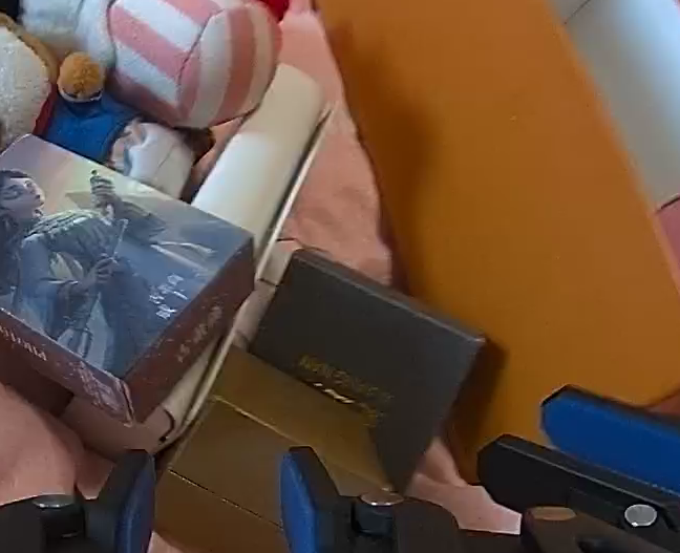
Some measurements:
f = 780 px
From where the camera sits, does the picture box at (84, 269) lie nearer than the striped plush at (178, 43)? Yes.
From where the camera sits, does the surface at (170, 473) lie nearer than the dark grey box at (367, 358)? Yes.
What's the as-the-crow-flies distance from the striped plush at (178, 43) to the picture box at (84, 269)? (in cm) 9.1 cm.
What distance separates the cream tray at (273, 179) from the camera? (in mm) 276 mm.
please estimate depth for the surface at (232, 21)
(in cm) 24.9 cm.
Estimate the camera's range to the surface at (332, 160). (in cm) 35.5 cm.
